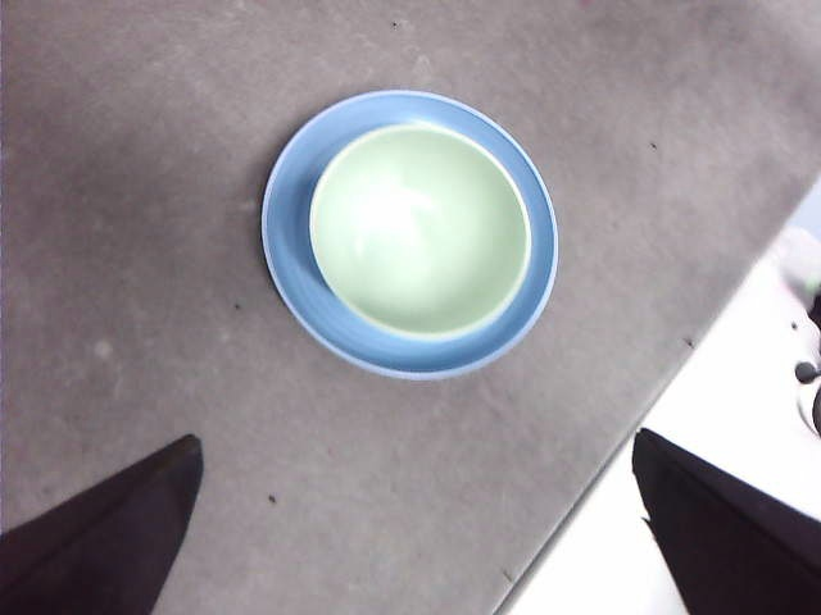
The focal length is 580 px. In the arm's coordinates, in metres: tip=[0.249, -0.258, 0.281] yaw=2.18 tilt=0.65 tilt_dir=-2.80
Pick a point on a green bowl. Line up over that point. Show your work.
Green bowl: pixel (420, 224)
Where the gripper would land: (343, 461)
Offset right in the picture: about 0.048 m
Offset up in the picture: about 0.158 m
Picture right, in the arm's axes = (cos(yaw), sin(yaw)) = (cos(2.18), sin(2.18)) = (-0.572, 0.820)
Picture up, in the arm's axes = (-sin(yaw), cos(yaw)) = (-0.820, -0.572)
Move = offset right * picture right + offset up * picture up = 0.048 * (-0.572, 0.820) + 0.158 * (-0.820, -0.572) = (-0.157, -0.051) m
Target = tip + move = (0.249, -0.258) + (-0.157, -0.051) = (0.092, -0.309) m
Distance to move = sqrt((-0.157)^2 + (-0.051)^2) = 0.165 m
Already lined up (within 0.02 m)? 0.165 >= 0.02, so no
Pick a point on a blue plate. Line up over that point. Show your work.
Blue plate: pixel (386, 352)
Where the gripper would land: (343, 461)
Offset right in the picture: about 0.025 m
Offset up in the picture: about 0.068 m
Picture right, in the arm's axes = (cos(yaw), sin(yaw)) = (cos(2.18), sin(2.18)) = (-0.572, 0.820)
Picture up, in the arm's axes = (-sin(yaw), cos(yaw)) = (-0.820, -0.572)
Move = offset right * picture right + offset up * picture up = 0.025 * (-0.572, 0.820) + 0.068 * (-0.820, -0.572) = (-0.070, -0.018) m
Target = tip + move = (0.249, -0.258) + (-0.070, -0.018) = (0.179, -0.276) m
Distance to move = sqrt((-0.070)^2 + (-0.018)^2) = 0.072 m
Already lined up (within 0.02 m)? 0.072 >= 0.02, so no
